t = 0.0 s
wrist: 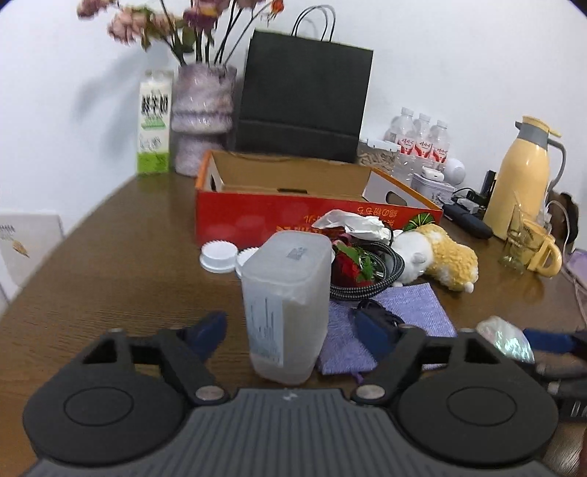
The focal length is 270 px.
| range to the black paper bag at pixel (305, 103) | 0.493 m |
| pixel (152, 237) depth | 0.307 m |
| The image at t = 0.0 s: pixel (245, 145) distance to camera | 0.519 m |
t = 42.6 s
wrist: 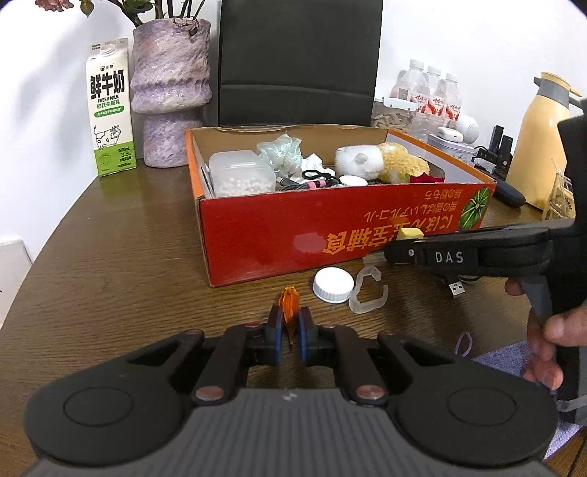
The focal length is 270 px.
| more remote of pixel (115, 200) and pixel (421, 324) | Pixel (115, 200) |
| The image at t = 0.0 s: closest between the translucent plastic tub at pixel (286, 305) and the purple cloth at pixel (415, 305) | The translucent plastic tub |
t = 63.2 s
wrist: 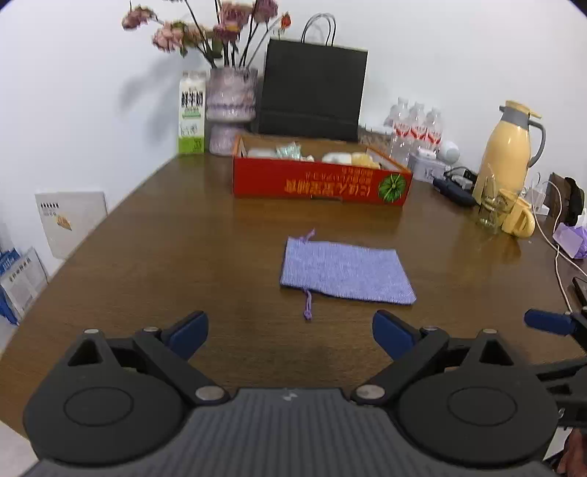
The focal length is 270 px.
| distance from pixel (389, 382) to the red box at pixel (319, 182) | 0.414 m |
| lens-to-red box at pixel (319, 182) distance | 0.451 m |
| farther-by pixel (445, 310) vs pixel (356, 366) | 0.060 m |
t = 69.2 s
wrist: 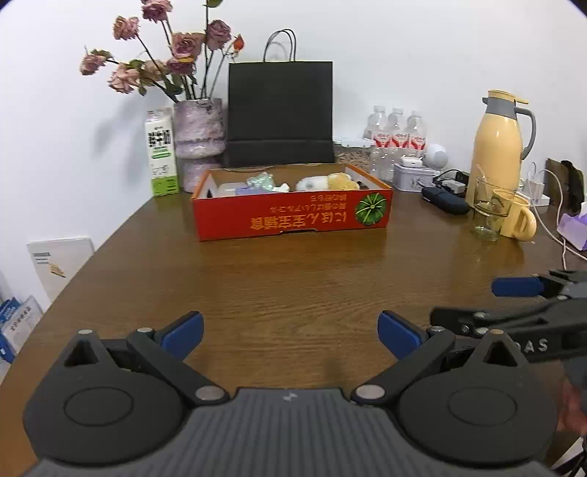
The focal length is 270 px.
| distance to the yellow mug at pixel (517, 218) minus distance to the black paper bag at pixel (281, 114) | -0.189 m |
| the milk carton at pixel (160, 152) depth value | 0.617 m |
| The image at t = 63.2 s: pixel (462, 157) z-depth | 0.796 m |
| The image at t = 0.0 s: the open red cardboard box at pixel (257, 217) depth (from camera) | 0.289 m |
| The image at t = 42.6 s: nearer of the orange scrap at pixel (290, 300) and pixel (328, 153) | The orange scrap at pixel (290, 300) |
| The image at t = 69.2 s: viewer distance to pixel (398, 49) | 0.604 m |
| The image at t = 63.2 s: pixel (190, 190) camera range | 0.461 m |
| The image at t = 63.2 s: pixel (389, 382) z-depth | 0.063 m |
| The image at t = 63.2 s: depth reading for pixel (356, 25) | 0.578 m |
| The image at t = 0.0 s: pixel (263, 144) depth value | 0.524 m |
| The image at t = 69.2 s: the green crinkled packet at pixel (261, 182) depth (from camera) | 0.555 m |
